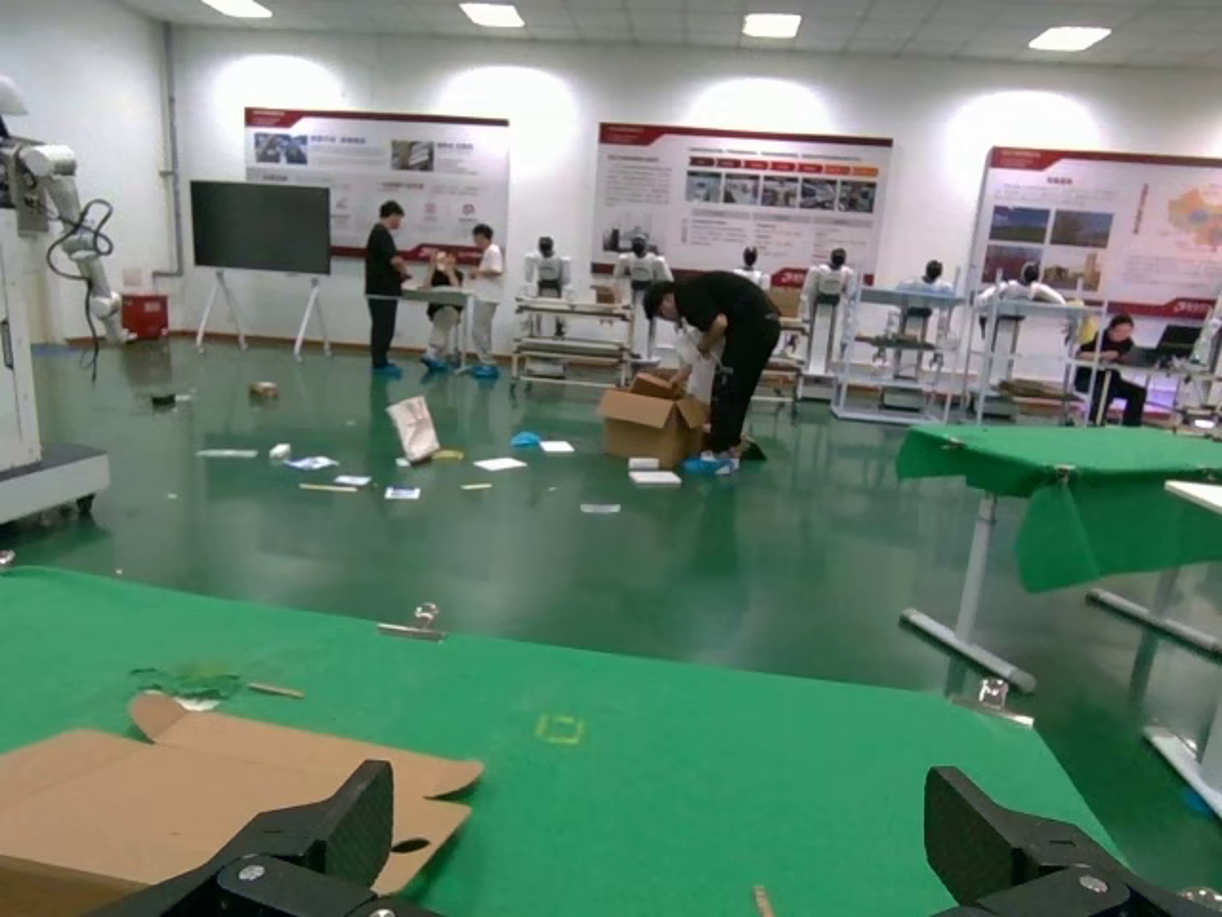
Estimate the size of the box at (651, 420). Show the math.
Physical span: about 62.9 cm
Opposite edges: (599, 407), (701, 433)
Span in pixels = sqrt((701 - 599)^2 + (433 - 407)^2) = 105 px
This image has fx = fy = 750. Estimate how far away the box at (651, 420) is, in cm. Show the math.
Depth = focal length * physical span / span in pixels = 750 * 62.9 / 105 = 449.3 cm
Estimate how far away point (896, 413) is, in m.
6.058
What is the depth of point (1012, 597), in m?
2.939
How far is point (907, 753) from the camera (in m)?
0.656
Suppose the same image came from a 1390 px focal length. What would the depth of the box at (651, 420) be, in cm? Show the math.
Depth = focal length * physical span / span in pixels = 1390 * 62.9 / 105 = 832.7 cm
